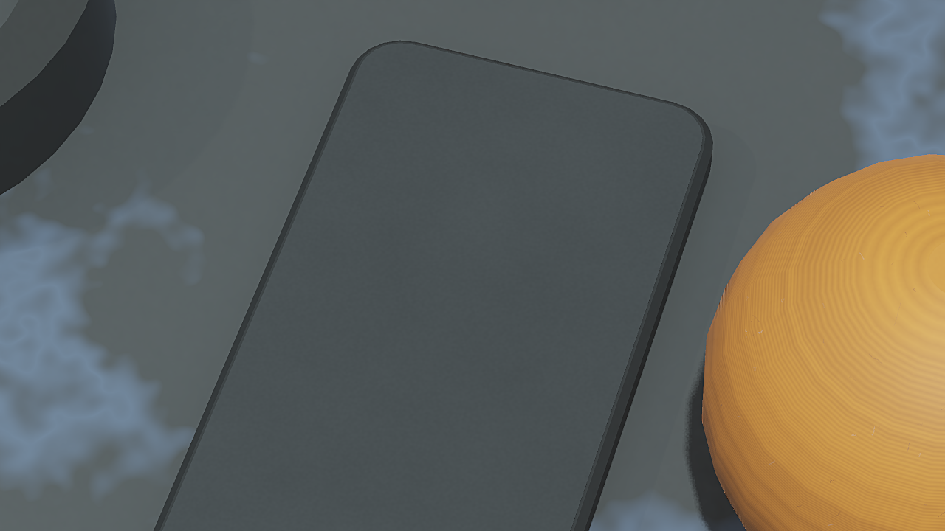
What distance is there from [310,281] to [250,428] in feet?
0.107

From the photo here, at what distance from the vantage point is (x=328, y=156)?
58.4 cm

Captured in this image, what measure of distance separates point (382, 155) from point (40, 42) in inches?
2.62

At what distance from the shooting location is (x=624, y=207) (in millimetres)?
576

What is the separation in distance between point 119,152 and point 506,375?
93 millimetres

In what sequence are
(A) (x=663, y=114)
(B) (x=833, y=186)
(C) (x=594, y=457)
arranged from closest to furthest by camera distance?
(B) (x=833, y=186) < (C) (x=594, y=457) < (A) (x=663, y=114)

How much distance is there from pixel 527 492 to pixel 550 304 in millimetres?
39

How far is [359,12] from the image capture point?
614 millimetres

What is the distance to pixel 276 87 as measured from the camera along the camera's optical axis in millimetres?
604

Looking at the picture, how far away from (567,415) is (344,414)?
3.9 centimetres

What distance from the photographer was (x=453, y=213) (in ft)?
1.889

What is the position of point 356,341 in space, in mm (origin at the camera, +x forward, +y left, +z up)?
(560, 21, -14)

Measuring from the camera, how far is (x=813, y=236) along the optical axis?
500mm

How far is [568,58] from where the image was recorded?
606mm

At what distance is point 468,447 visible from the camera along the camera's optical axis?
54.7cm

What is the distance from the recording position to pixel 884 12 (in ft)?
2.004

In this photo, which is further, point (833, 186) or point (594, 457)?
point (594, 457)

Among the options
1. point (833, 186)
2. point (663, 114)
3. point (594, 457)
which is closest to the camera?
point (833, 186)

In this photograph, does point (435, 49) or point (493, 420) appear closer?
point (493, 420)

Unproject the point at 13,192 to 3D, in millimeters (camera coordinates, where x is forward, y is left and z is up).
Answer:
(591, 87, 14)

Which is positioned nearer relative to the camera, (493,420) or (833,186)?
(833,186)

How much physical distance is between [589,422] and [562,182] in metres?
0.052

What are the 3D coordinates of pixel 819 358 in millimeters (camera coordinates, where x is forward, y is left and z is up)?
(488, -54, -15)
